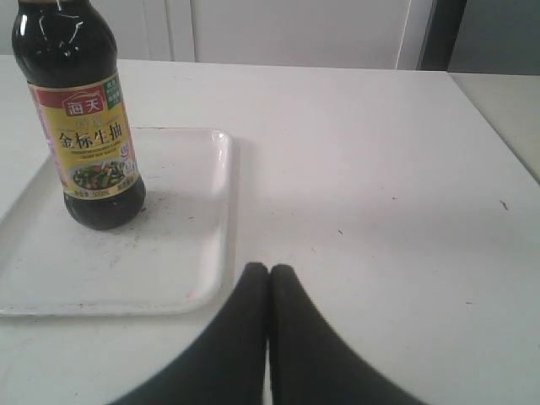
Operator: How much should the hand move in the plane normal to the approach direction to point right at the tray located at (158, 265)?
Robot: left by 8.6 cm; down by 10.6 cm
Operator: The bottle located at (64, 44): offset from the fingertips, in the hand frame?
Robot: left by 13.0 cm; up by 6.2 cm; forward by 18.8 cm
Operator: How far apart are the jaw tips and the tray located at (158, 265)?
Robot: approximately 23.6 cm
